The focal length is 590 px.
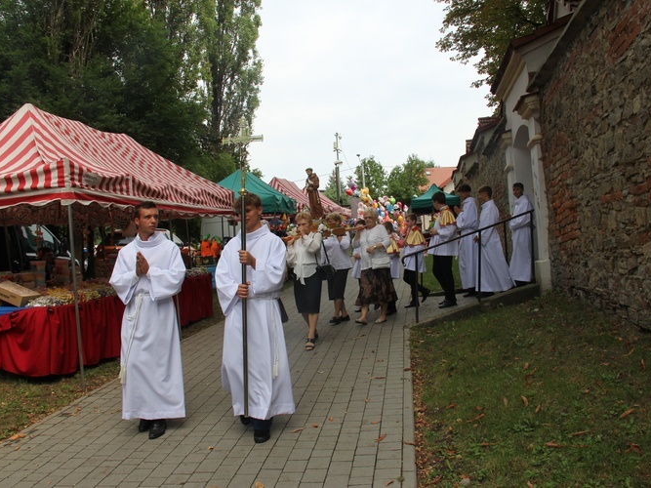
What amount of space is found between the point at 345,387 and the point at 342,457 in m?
1.87

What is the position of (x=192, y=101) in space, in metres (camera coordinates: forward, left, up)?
(20.99, 4.69, 5.05)

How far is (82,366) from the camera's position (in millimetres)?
6649

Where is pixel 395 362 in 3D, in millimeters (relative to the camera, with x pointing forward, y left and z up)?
(7092, -837, -1414)

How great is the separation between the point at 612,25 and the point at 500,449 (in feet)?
14.0

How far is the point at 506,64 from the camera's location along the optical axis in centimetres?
1148

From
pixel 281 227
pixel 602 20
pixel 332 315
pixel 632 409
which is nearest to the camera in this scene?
pixel 632 409

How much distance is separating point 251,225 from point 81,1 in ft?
51.7

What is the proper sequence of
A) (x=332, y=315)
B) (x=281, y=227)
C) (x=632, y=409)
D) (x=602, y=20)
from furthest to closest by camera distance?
1. (x=281, y=227)
2. (x=332, y=315)
3. (x=602, y=20)
4. (x=632, y=409)

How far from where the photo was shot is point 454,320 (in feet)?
29.0

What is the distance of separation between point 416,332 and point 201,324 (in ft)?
14.7

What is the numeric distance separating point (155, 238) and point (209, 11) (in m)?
29.0

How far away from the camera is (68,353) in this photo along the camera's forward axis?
7074mm

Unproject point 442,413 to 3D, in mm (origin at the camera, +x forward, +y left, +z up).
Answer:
(5139, -1011, -1462)

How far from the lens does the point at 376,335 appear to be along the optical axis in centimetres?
879

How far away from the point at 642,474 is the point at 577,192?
15.3 ft

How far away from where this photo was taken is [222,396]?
618cm

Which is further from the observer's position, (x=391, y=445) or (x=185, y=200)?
(x=185, y=200)

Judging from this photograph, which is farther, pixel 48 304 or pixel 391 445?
pixel 48 304

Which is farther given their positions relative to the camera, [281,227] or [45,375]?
[281,227]

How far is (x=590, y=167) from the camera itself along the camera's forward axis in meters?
6.81

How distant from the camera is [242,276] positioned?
16.2 ft

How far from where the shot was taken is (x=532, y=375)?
533 cm
